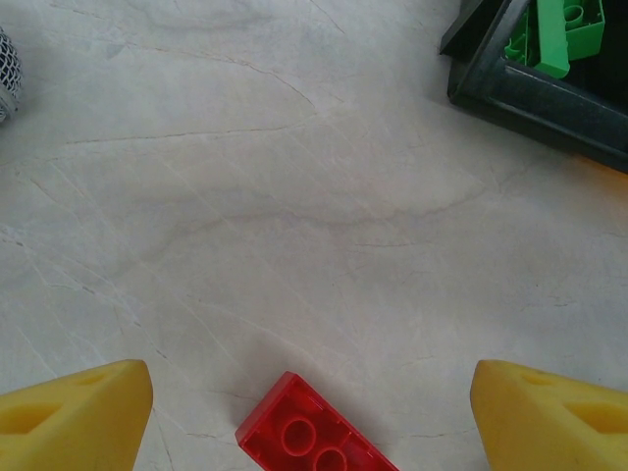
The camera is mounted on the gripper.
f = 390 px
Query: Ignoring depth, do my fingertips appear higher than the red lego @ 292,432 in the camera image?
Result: Yes
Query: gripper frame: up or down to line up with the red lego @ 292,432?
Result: Down
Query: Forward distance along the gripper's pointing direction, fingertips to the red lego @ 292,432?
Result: Approximately 2.8 cm
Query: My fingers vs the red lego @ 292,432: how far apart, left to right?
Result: Left by 0.6 cm
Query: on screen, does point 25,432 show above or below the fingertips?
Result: Below
